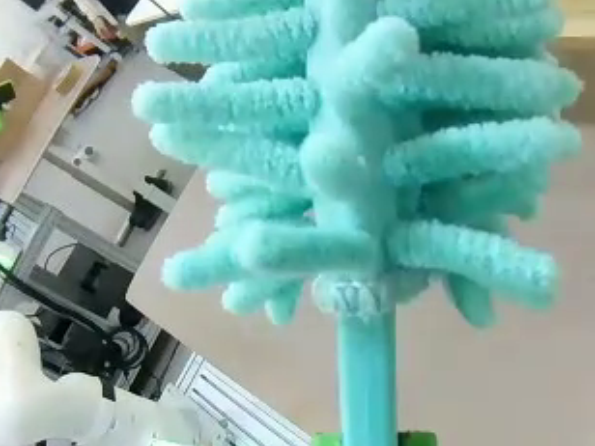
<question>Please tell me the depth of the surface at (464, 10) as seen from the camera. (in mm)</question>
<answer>Estimated at 96 millimeters.</answer>
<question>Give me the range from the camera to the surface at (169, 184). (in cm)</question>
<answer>About 352.2 centimeters from the camera.</answer>
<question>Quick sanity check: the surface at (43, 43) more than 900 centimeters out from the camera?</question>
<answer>No.</answer>
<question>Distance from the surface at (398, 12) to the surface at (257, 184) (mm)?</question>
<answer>Roughly 33 millimeters in a straight line.</answer>
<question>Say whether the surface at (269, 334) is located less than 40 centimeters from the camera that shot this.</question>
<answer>No.</answer>
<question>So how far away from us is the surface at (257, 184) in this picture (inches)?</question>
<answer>That's 4.2 inches.</answer>
